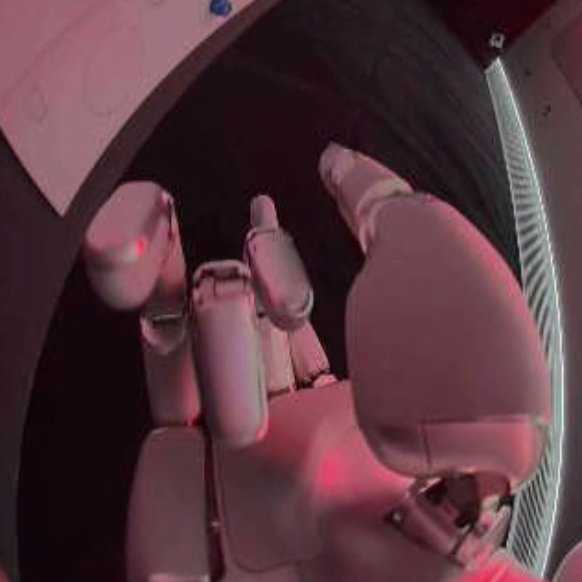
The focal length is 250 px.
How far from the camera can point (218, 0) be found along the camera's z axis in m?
0.19

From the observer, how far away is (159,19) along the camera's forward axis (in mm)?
146

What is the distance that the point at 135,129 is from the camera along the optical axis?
0.732ft

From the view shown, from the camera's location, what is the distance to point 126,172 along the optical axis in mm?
240

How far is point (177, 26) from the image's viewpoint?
0.17 metres

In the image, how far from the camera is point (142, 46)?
0.496ft

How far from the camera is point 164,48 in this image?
7.02 inches
